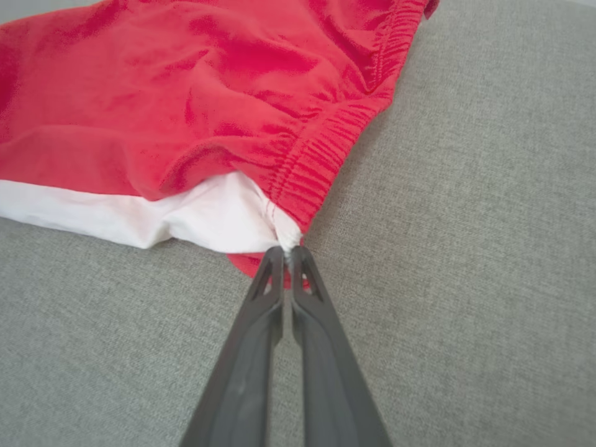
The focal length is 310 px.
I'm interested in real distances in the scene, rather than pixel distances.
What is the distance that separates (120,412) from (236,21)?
196 mm

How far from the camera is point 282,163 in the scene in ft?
0.386

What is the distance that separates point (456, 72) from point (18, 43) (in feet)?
0.895

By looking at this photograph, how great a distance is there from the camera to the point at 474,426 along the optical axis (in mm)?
103

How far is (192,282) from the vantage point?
0.132 meters

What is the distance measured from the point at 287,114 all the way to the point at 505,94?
124 millimetres

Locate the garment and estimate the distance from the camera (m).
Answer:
[161,105], 0.159 m

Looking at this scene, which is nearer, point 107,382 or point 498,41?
point 107,382

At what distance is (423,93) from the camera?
16.5 cm

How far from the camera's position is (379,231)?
5.19 inches

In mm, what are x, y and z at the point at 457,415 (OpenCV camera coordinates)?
(56, 67, 105)

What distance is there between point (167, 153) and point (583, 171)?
19.5 cm

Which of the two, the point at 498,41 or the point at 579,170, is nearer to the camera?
the point at 579,170

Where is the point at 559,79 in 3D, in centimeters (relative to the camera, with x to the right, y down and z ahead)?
(14.8, -8.1, 16.5)

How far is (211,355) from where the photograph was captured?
0.395ft

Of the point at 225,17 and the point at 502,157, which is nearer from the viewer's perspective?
the point at 502,157

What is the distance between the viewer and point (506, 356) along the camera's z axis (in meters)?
0.110

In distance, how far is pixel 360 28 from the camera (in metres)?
0.166
